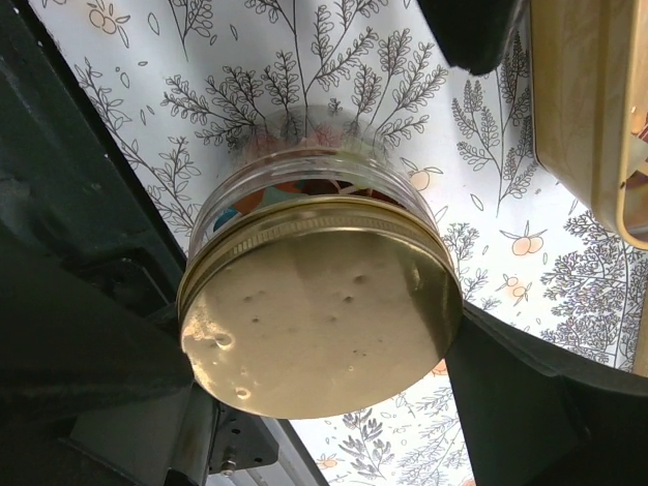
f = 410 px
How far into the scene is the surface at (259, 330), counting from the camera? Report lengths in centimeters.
11.1cm from the camera.
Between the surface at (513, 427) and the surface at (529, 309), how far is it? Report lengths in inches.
About 5.9in apart.
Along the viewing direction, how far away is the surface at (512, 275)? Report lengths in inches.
The surface at (512, 275) sits about 8.2in away.
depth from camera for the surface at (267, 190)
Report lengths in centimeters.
It's about 11.4cm away.
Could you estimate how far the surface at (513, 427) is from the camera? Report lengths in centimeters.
Estimated at 8.9cm.
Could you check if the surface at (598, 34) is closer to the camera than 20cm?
Yep.
